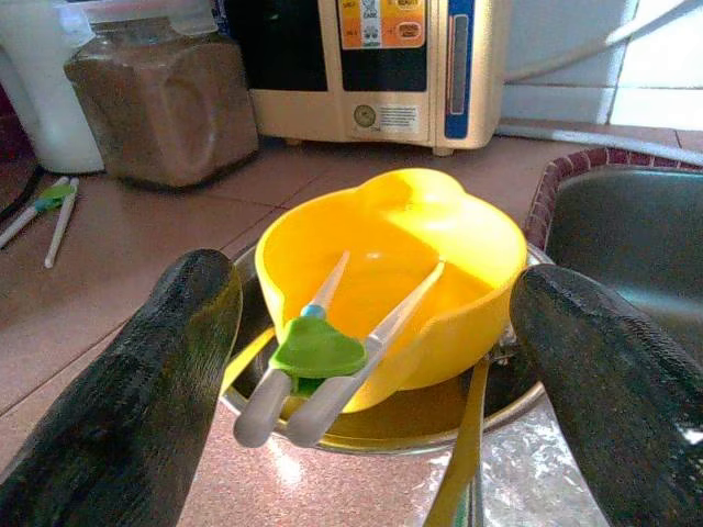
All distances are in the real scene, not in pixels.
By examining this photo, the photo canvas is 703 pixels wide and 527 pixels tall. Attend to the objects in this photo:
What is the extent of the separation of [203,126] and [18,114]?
0.200 metres

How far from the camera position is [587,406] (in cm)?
7.4

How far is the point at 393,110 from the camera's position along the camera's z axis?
0.364 metres

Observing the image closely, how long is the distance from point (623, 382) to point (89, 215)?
15.24 inches

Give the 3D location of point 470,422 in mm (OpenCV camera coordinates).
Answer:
(35, 48, 135)

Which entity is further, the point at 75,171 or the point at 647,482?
the point at 75,171

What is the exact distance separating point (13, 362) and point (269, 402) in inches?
7.95

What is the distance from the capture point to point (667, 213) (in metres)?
0.383

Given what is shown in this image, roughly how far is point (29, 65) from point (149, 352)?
43.0cm

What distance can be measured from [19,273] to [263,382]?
0.893 ft

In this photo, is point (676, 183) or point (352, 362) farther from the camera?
point (676, 183)

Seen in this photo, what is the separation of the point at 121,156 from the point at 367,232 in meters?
0.257

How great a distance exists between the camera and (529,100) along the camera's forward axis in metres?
0.468

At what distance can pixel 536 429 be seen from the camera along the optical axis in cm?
14.3

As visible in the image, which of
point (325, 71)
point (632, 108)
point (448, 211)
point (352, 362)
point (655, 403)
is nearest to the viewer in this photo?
point (655, 403)

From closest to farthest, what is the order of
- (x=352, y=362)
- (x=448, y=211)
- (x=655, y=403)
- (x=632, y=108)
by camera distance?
(x=655, y=403)
(x=352, y=362)
(x=448, y=211)
(x=632, y=108)

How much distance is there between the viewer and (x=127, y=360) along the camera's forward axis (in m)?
0.064

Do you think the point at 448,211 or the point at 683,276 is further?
the point at 683,276

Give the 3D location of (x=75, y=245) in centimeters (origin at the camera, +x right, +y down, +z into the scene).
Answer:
(-20.2, -1.4, 31.8)

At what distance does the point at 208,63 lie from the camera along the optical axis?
0.347m

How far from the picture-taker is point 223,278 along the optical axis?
3.54 inches

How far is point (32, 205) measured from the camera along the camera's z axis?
35.5cm

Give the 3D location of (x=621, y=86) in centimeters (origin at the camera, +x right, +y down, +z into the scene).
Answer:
(26.1, -17.5, 43.1)
